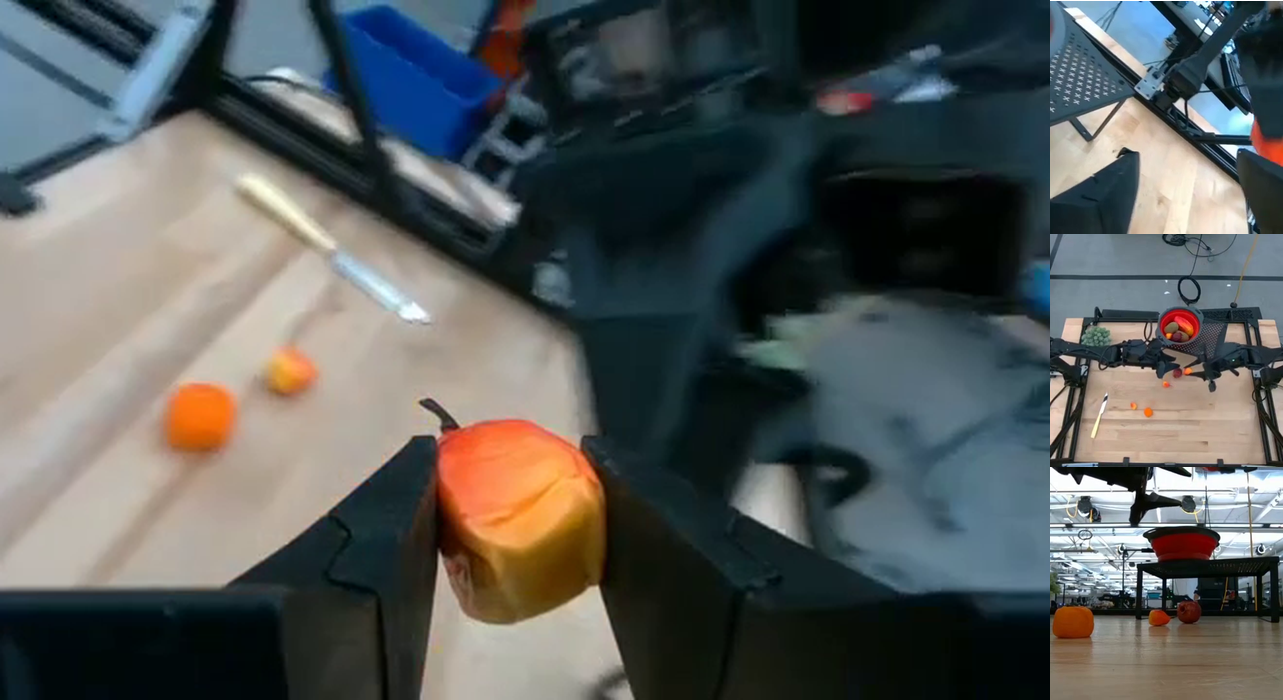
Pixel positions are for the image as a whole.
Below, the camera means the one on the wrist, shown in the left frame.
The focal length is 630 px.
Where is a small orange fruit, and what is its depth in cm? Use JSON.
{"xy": [516, 516], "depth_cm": 8.8}
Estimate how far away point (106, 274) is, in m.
0.443
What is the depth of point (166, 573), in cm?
33.0
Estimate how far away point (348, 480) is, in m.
0.418
